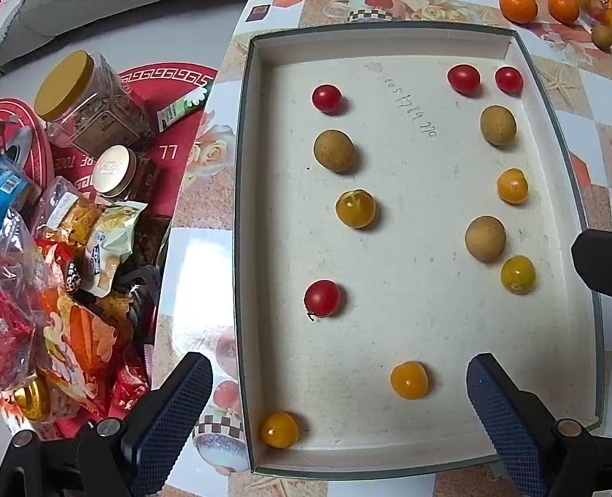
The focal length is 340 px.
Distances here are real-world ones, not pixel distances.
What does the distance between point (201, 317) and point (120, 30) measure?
1583 mm

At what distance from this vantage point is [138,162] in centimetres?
42.9

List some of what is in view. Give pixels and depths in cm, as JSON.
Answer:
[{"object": "brown longan", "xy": [333, 151], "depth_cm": 19.9}, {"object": "shallow cream tray", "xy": [414, 281], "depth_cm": 19.5}, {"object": "yellow tomato", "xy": [355, 209], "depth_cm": 19.2}, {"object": "red cherry tomato", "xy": [326, 98], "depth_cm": 21.7}]

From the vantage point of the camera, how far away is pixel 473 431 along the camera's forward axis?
0.557ft

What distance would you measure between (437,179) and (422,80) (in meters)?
0.084

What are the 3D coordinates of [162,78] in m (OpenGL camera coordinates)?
(-0.266, 0.307, -0.531)

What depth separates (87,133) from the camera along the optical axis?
0.391 m

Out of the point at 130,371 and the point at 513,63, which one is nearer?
the point at 513,63

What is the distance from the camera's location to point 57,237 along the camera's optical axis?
0.380m

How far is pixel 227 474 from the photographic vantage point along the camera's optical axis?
18.8 centimetres

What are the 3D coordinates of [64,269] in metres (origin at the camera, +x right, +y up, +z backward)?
(-0.299, -0.023, -0.347)

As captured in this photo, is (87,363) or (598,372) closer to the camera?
(598,372)

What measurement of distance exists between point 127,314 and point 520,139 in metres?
0.430

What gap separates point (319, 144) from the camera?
0.203 metres

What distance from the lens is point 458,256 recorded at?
0.194 meters

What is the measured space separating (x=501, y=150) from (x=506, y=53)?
0.099 metres

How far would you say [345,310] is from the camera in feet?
0.652

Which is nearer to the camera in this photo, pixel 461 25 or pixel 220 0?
pixel 461 25
